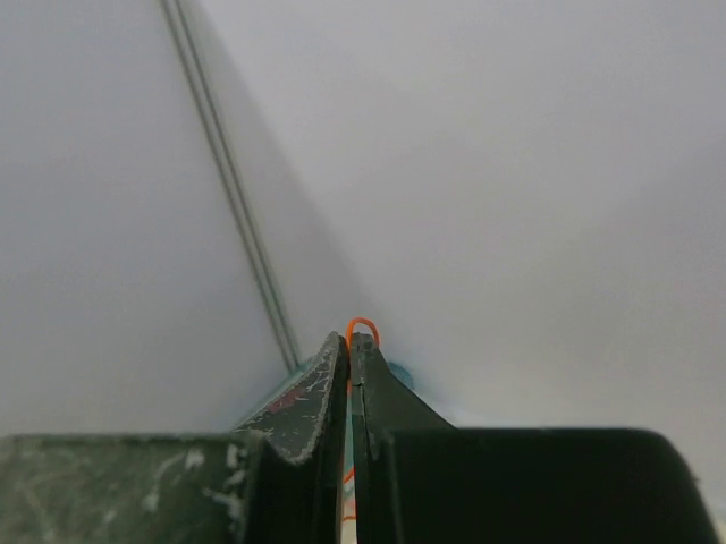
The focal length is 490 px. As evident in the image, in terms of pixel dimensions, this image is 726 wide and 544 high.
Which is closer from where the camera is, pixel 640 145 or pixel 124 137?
pixel 640 145

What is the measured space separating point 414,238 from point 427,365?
0.836 feet

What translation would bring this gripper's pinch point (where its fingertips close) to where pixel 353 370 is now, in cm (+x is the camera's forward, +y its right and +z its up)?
(-3.6, 0.1, -0.1)

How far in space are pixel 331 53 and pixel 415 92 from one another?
14.3 centimetres

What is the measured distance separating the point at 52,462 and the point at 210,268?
0.951 metres

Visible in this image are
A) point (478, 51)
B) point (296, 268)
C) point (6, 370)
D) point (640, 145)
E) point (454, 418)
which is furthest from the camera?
point (296, 268)

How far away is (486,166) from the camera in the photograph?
0.635 meters

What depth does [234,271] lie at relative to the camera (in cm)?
98.9

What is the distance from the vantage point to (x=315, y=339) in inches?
41.86

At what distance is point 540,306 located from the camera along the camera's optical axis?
684 millimetres

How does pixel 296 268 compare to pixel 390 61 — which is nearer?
pixel 390 61

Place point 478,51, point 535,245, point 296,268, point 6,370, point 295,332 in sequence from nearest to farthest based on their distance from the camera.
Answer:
point 478,51, point 535,245, point 6,370, point 296,268, point 295,332

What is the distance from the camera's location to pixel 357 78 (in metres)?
0.689

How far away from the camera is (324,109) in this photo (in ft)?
2.466

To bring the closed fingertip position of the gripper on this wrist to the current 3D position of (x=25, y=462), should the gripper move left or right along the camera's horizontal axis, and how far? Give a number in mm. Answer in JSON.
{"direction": "left", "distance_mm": 19}

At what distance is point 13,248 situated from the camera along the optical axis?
68.5 cm

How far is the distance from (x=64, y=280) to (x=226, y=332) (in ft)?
1.060

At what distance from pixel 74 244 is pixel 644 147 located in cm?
78.3

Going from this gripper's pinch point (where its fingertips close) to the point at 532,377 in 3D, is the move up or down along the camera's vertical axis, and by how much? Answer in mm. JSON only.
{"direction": "down", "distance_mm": 142}

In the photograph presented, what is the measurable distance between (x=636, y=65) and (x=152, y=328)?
808mm

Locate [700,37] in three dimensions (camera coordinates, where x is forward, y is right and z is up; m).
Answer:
(0.445, 0.310, 0.215)

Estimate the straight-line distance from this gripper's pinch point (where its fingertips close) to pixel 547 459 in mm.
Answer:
118

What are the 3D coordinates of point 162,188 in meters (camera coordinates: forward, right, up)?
(0.849, -0.347, 0.144)

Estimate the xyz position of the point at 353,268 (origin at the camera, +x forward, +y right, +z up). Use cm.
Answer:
(88.4, -1.7, 0.7)

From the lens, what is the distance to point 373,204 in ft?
2.572

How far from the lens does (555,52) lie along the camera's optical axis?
0.524 m

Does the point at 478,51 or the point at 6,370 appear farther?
the point at 6,370
